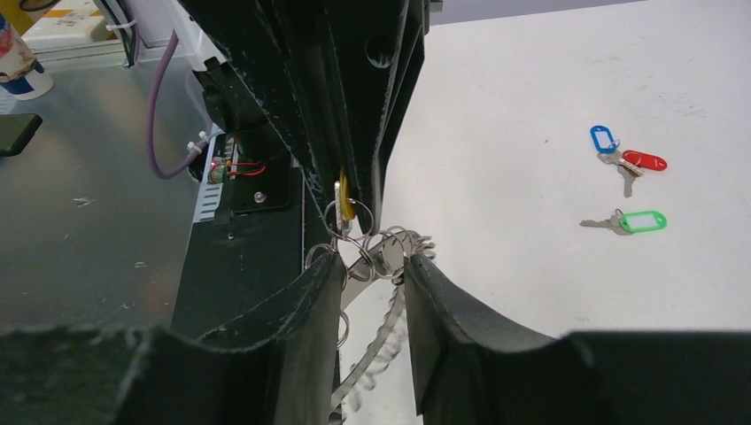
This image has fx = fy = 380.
Measuring x from the photo's centre, increasing to the right, is the red-tagged key seen at [642, 159]'s horizontal error negative or positive?
positive
Of two statements, 'the green-tagged key seen at [639, 221] is left of the centre' and 'the green-tagged key seen at [639, 221] is right of the centre', which is false, the second or the first?
the first
Does the green-tagged key seen at [639, 221] fall inside the right half of the frame?
yes
Is a rightward sweep from the image centre the one that risks meeting the red-tagged key seen at [642, 159]?
yes
